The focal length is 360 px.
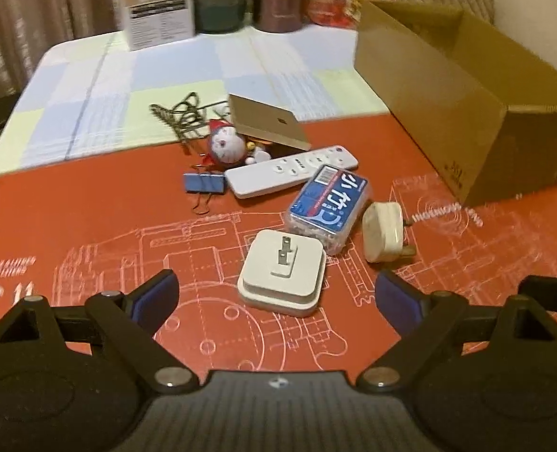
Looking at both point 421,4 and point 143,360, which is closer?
point 143,360

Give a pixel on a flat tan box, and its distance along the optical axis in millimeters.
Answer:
(271, 122), 386 millimeters

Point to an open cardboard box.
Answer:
(473, 101)

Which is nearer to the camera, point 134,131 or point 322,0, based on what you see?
point 134,131

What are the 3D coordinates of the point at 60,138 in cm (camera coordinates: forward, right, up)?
(40.6, -29.6, 11.1)

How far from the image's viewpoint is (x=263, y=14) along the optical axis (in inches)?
24.51

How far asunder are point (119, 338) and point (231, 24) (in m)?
0.697

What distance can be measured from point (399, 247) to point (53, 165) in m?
0.401

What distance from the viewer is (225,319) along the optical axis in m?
0.273

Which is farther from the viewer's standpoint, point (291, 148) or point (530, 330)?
point (291, 148)

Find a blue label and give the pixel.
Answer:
(330,206)

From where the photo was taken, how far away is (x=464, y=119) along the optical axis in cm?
31.7

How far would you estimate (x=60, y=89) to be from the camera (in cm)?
48.6

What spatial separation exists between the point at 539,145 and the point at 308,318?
1.001 feet

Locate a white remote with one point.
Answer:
[292, 171]

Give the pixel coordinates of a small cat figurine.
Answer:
(224, 148)

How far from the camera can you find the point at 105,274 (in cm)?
29.0

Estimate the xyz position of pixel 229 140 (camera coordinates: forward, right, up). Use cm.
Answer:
(35.6, -5.0, 8.7)

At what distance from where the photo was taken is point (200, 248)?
12.39 inches

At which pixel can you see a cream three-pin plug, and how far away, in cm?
(383,232), 28.1 cm

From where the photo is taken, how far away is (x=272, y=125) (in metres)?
0.385

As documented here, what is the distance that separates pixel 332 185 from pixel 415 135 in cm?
17.2

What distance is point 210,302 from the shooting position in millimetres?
281
